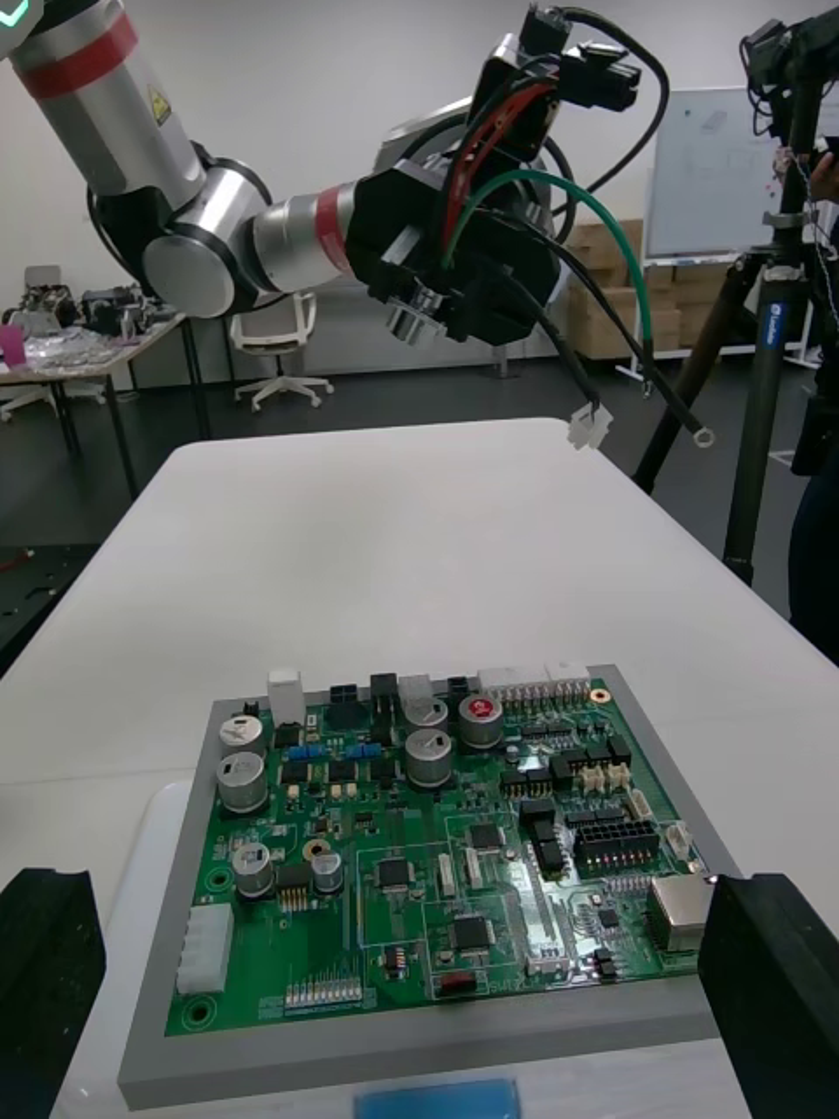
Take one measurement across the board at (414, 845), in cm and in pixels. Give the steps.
True size ~ 16.9 cm
Edge pixels: (197, 870), (675, 816)
Size in pixels = sqrt((675 - 197)**2 + (870 - 816)**2) = 481 px
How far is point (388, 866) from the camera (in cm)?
23.3
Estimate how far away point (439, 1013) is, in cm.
19.0
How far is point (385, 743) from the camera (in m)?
0.286
